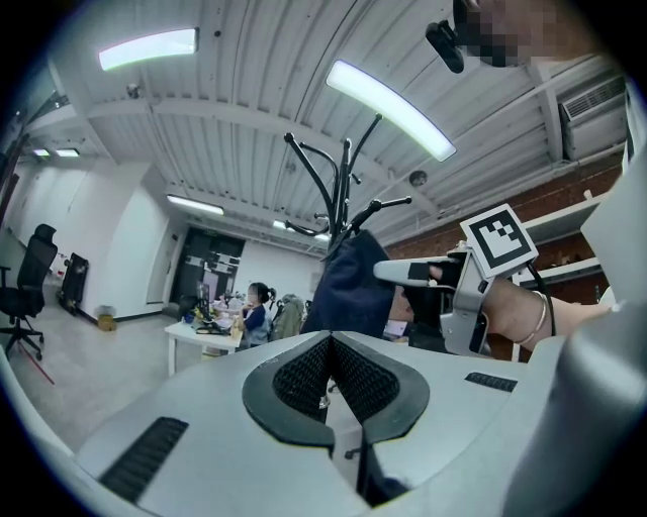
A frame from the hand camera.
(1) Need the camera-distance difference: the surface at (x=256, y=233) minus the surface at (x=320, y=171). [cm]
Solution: Roughly 199 cm farther from the camera.
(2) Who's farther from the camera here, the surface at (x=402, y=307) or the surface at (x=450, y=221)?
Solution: the surface at (x=402, y=307)
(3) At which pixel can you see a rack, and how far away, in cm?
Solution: (x=344, y=193), 39 cm
